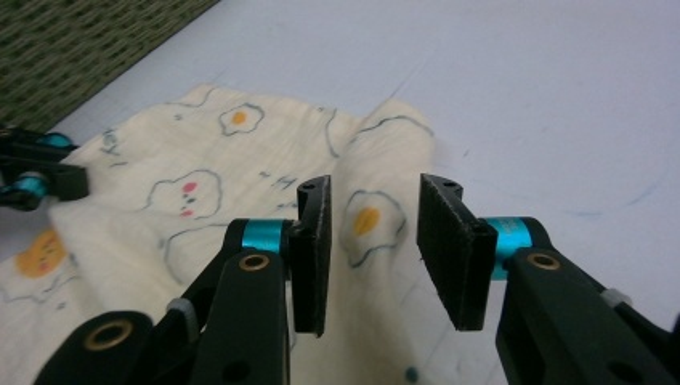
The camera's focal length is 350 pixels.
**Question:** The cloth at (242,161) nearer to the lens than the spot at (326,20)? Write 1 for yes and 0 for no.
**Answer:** 1

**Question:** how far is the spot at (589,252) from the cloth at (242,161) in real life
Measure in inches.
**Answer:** About 7.1 in.

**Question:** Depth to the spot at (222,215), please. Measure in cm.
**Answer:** About 19.2 cm.

